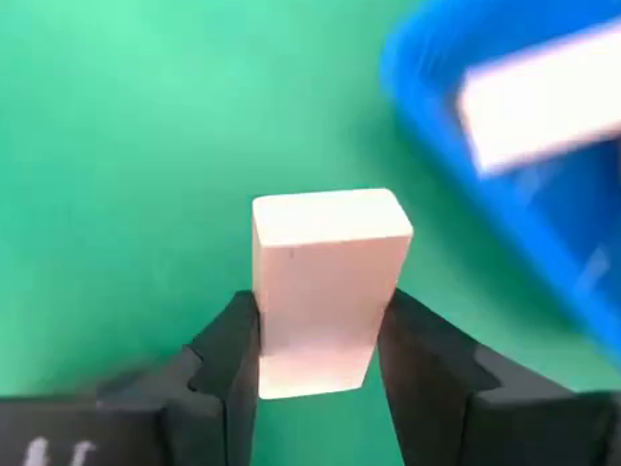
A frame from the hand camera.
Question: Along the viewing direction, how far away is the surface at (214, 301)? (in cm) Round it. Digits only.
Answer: 18

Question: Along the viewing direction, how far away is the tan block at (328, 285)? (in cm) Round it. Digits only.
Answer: 9

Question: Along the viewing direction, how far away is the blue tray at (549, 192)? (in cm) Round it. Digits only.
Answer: 17

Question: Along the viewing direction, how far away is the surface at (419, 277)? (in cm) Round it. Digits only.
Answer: 18

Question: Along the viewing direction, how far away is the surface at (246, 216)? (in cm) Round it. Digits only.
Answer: 17

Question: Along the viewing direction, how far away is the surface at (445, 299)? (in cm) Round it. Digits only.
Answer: 18

